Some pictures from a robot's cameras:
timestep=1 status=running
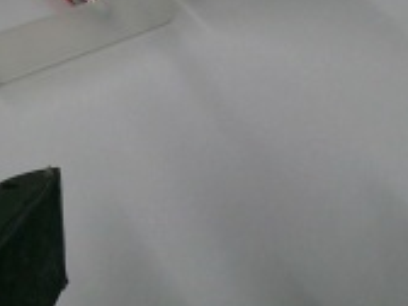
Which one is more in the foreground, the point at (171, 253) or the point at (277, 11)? point at (171, 253)
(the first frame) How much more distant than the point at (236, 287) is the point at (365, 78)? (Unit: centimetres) 3.8
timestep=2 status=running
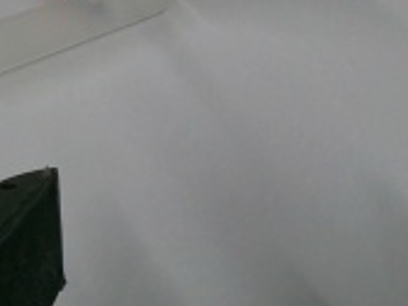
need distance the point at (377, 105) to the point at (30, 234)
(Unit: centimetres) 11.3
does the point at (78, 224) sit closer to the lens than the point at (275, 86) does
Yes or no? yes
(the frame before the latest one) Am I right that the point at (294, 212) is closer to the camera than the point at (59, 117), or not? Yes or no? yes
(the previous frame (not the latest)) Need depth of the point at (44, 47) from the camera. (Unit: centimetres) 17.0
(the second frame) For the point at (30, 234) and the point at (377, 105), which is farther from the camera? point at (377, 105)
